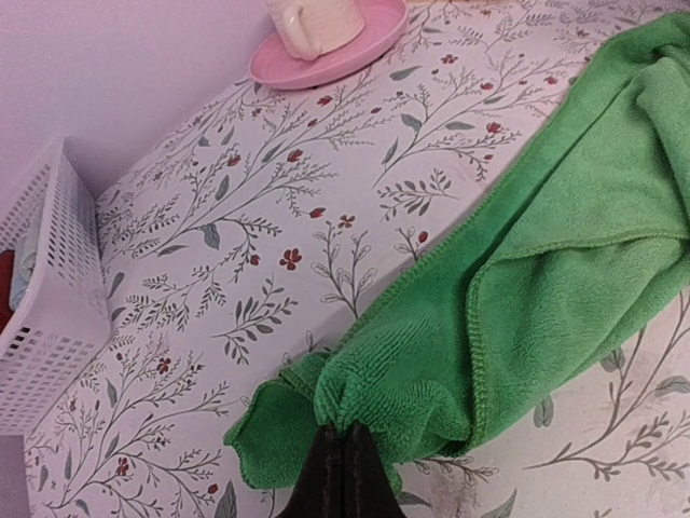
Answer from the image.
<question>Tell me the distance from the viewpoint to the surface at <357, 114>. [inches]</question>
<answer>12.0 in.</answer>
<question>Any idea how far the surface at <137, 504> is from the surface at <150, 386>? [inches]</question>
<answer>3.6 in.</answer>
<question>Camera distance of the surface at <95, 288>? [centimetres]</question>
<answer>29.2 cm.</answer>
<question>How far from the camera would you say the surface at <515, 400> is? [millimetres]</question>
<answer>125 mm.</answer>
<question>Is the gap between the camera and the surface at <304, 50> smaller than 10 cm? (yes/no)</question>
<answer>No.</answer>
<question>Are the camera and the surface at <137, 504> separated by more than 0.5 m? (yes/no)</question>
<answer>No.</answer>
